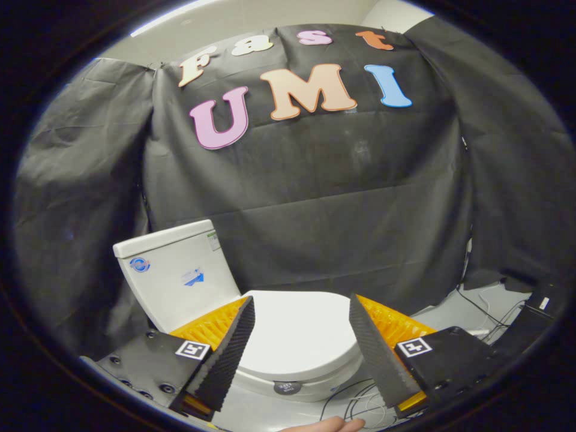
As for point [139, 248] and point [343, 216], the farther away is point [343, 216].
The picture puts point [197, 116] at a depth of 70.4 centimetres.
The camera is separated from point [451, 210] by 63.0 centimetres.
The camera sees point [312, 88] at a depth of 60.2 centimetres.
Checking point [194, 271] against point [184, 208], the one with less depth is point [194, 271].
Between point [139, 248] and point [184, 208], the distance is 43.4 centimetres.
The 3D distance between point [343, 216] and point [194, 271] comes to 54.9 centimetres.
